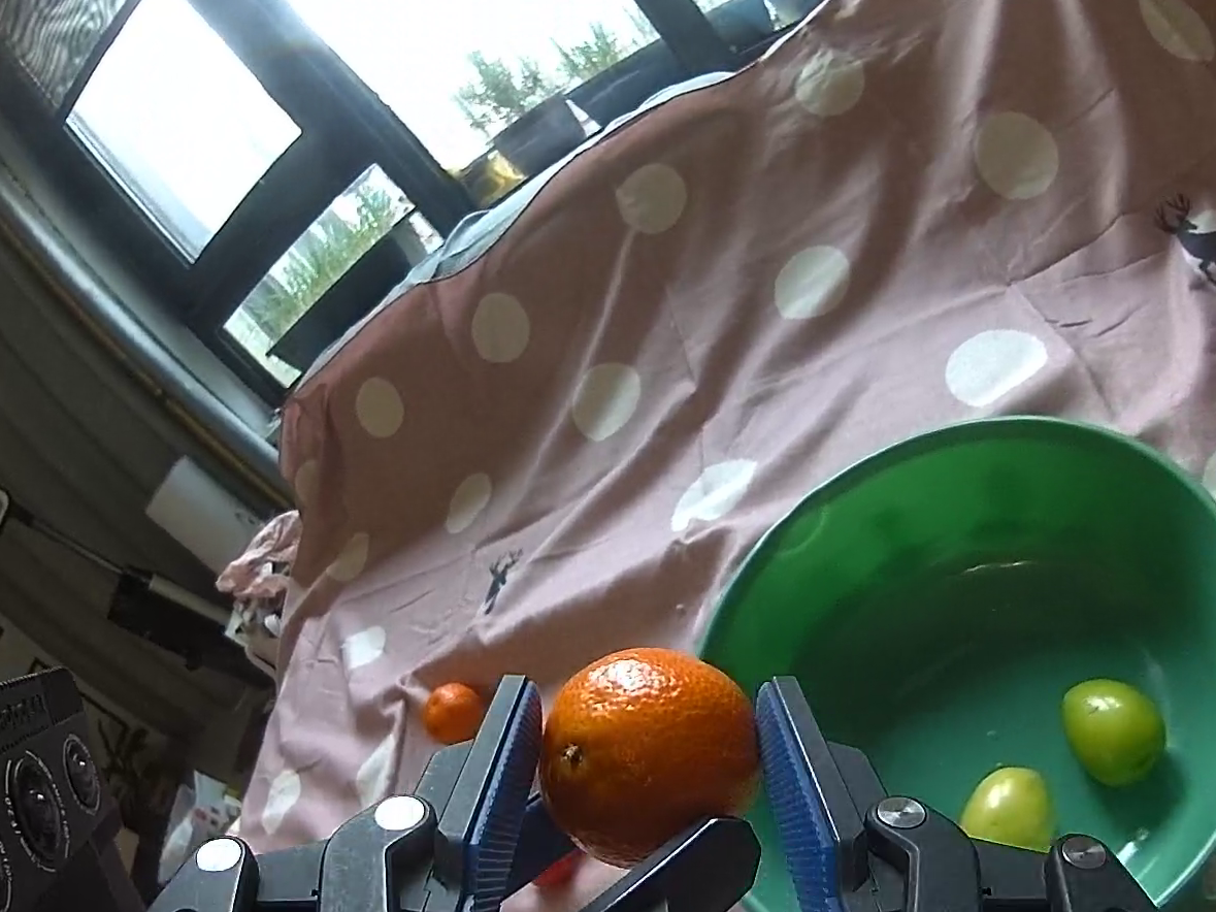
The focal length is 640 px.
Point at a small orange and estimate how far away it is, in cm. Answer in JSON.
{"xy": [456, 709], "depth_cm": 40.5}
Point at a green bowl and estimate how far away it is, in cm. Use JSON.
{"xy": [989, 564], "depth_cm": 26.0}
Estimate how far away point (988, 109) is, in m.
0.354
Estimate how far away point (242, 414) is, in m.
1.266
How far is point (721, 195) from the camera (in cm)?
50.7
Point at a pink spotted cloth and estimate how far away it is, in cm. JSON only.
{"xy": [857, 243], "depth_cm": 44.4}
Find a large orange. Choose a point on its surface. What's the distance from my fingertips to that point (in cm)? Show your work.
Where the fingertips would meet: pixel (657, 706), depth ≈ 12.9 cm
Large orange: pixel (651, 737), depth ≈ 10.9 cm
Ahead = object depth − fingertip depth = 10.9 − 12.9 = -2.0 cm
Right of the fingertips ≈ -0.1 cm
Down from the fingertips ≈ 0.0 cm
Distance = √(ahead² + right² + down²) = √((-2.0)² + (-0.1)² + 0.0²) = 2.0 cm
